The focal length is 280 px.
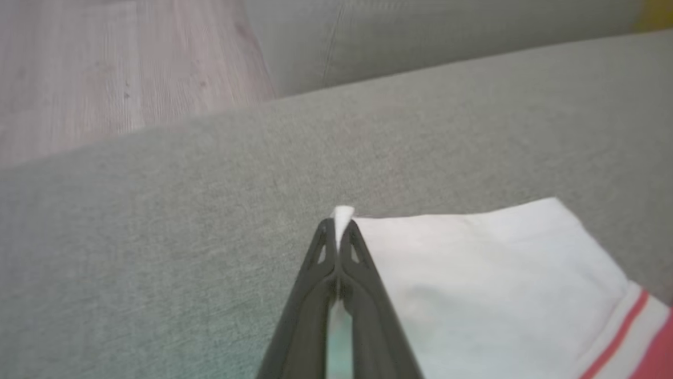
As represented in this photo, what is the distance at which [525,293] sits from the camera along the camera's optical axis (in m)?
0.116

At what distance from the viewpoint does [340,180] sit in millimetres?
147

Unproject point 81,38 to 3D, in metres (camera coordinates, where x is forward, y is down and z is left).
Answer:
(0.648, -0.362, 0.607)

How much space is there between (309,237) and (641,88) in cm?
28.0

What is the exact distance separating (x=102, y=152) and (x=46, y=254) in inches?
2.45

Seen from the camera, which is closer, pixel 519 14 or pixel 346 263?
pixel 346 263

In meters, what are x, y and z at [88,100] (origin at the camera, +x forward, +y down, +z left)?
(0.579, -0.189, 0.526)

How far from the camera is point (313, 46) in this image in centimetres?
31.9

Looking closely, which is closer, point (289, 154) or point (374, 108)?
point (289, 154)

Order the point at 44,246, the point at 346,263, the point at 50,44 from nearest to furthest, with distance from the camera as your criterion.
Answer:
the point at 346,263
the point at 44,246
the point at 50,44

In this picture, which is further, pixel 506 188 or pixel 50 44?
pixel 50 44

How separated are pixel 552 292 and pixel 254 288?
0.424 feet

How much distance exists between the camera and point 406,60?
0.322 m

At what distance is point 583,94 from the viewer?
196 mm

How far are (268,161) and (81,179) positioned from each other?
0.100m

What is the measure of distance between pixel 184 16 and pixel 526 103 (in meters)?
0.828

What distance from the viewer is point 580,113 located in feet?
0.606

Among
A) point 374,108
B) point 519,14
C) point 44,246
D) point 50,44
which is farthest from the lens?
point 50,44

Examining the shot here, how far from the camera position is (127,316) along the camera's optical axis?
10.8 centimetres

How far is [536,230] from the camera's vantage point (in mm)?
133

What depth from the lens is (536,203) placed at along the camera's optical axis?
0.472ft

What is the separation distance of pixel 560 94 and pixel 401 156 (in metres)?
0.137

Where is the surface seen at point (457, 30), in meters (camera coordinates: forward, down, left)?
(0.319, -0.179, -0.136)
